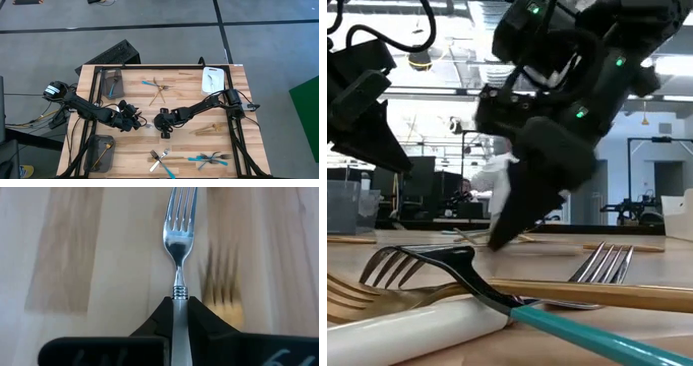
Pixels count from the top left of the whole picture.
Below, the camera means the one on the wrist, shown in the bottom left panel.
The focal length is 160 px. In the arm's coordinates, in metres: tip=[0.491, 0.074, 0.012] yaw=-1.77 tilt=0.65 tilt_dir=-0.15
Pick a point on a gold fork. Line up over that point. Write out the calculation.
Gold fork: pixel (224, 294)
Going straight down, the gripper lands at: (177, 305)
Gap right in the image ≈ 0.036 m
Gap up in the image ≈ 0.009 m
Image right, in the arm's axes = (cos(yaw), sin(yaw)) = (cos(-1.77), sin(-1.77)) = (-0.198, -0.980)
Image up, in the arm's axes = (-sin(yaw), cos(yaw)) = (0.980, -0.198)
Move = gap right × image right + gap up × image up = 0.036 × (-0.198, -0.980) + 0.009 × (0.980, -0.198) = (0.002, -0.037) m
Target = tip + move = (0.491, 0.074) + (0.002, -0.037) = (0.493, 0.037) m
Distance to move = √(0.002² + (-0.037)²) = 0.037 m
Lined up before moving (within 0.02 m)? 0.037 ≥ 0.02, so no
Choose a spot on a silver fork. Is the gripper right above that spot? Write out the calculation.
Silver fork: pixel (179, 241)
Going straight down, the gripper lands at: (177, 305)
Gap right in the image ≈ 0.003 m
Gap up in the image ≈ 0.050 m
Image right, in the arm's axes = (cos(yaw), sin(yaw)) = (cos(-1.77), sin(-1.77)) = (-0.198, -0.980)
Image up, in the arm's axes = (-sin(yaw), cos(yaw)) = (0.980, -0.198)
Move = gap right × image right + gap up × image up = 0.003 × (-0.198, -0.980) + 0.050 × (0.980, -0.198) = (0.048, -0.013) m
Target = tip + move = (0.491, 0.074) + (0.048, -0.013) = (0.539, 0.061) m
Distance to move = √(0.048² + (-0.013)²) = 0.050 m
Lined up (within 0.02 m)? 0.050 ≥ 0.02, so no
